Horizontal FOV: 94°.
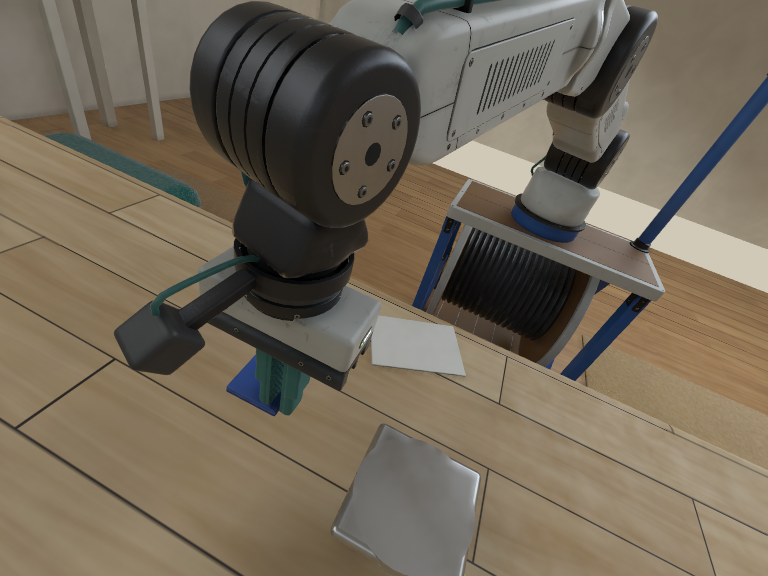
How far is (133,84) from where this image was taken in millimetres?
2931

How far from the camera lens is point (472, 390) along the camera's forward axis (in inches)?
19.90

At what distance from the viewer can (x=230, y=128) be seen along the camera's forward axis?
14.8 centimetres

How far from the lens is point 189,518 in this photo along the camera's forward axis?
1.044 feet

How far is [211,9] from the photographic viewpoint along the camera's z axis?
10.766ft

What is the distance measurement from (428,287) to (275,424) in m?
0.72

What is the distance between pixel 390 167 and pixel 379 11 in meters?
0.08

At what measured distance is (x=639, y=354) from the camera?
2.01 m

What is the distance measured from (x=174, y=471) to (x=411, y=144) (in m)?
0.37

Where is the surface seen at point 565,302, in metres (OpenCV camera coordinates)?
(0.595, 0.048, 1.178)

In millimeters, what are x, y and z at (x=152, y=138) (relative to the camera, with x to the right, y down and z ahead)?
(-1683, -1087, 2610)

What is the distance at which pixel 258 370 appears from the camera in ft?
0.92

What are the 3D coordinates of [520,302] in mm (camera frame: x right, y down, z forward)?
(462, 49, 1216)

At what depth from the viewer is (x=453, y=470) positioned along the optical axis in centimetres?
34.0

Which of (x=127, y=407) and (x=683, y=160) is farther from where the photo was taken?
(x=683, y=160)

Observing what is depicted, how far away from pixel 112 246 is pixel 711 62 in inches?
206.74

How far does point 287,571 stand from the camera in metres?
0.31

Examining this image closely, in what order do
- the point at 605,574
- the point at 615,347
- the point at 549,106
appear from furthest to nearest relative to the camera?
the point at 615,347, the point at 549,106, the point at 605,574

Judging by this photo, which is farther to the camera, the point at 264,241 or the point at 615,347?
the point at 615,347

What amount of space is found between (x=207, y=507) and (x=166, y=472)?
5.4 cm

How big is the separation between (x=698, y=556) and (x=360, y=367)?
1.436ft

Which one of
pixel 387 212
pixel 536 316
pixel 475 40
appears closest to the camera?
pixel 475 40

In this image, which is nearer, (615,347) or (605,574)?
(605,574)
